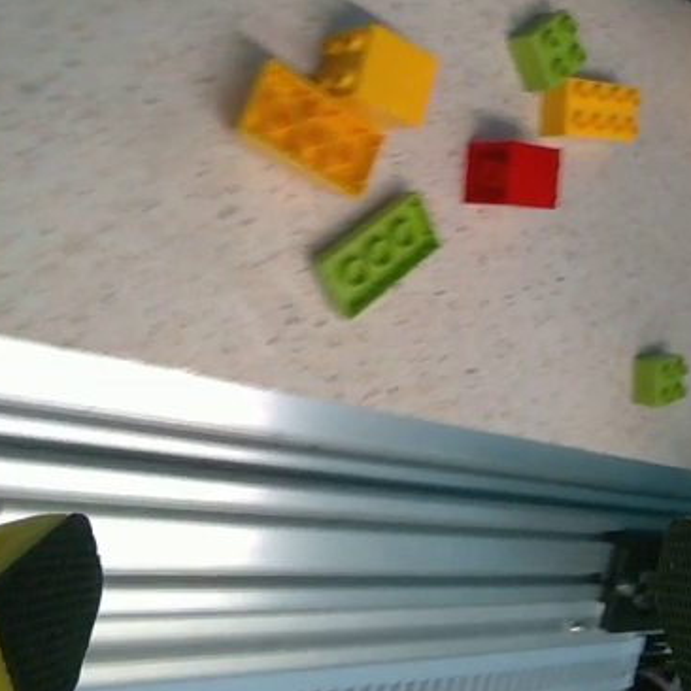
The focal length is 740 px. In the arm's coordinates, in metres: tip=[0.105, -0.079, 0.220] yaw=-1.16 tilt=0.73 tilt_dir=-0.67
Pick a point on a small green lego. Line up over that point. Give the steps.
Small green lego: pixel (395, 238)
Where the gripper would land: (10, 308)
Offset right in the picture ≈ 0.166 m
Offset up in the picture ≈ 0.016 m
Picture right, in the arm's axes = (cos(yaw), sin(yaw)) = (cos(-1.16), sin(-1.16)) = (0.399, -0.917)
Picture up, in the arm's axes = (-sin(yaw), cos(yaw)) = (0.917, 0.399)
Move = offset right · picture right + offset up · picture up = 0.166 · (0.399, -0.917) + 0.016 · (0.917, 0.399) = (0.081, -0.146) m
Target = tip + move = (0.105, -0.079) + (0.081, -0.146) = (0.186, -0.225) m
Length of the move = √(0.081² + (-0.146)²) = 0.167 m
Already lined up (within 0.02 m)? 0.167 ≥ 0.02, so no
